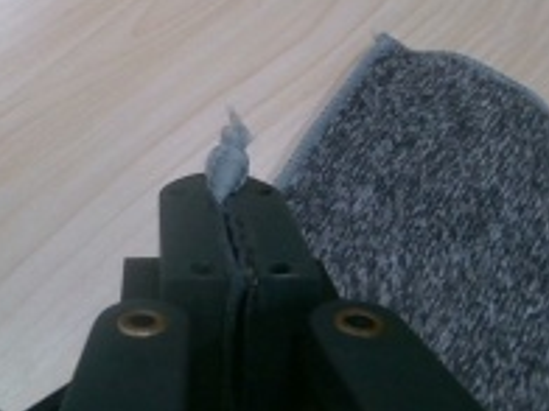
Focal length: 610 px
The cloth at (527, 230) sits 25.6 cm from the camera.
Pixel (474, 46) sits 31.1 cm from the camera.
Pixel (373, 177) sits 25.7 cm from the camera.
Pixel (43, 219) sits 22.2 cm from the camera.
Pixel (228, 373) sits 8.6 cm from the camera.
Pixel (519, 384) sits 22.6 cm from the camera.
